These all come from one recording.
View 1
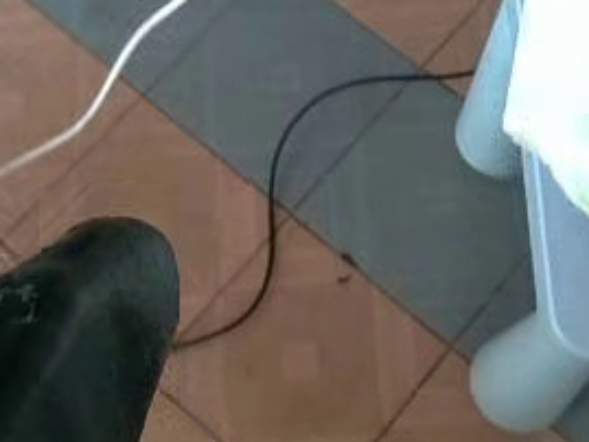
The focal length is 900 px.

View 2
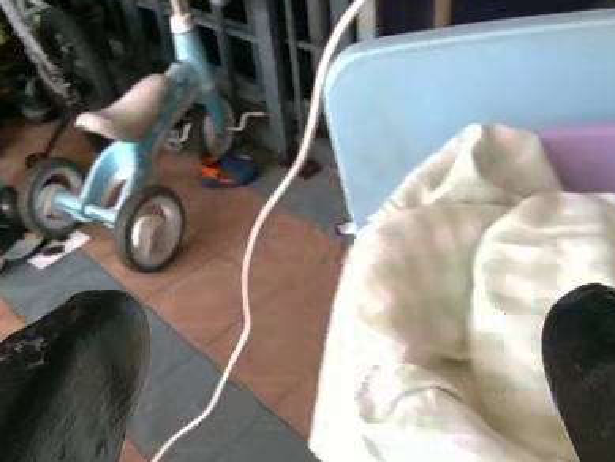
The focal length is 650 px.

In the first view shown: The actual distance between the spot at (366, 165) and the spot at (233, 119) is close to 0.136 m.
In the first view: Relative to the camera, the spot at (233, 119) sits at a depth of 0.860 m.
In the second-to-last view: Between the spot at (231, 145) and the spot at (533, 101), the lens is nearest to the spot at (533, 101).
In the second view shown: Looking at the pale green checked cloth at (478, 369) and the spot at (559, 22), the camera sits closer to the pale green checked cloth at (478, 369).
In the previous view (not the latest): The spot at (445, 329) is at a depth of 0.782 m.
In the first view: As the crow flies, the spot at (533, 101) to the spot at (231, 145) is 0.612 m.
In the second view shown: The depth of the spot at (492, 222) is 0.373 m.
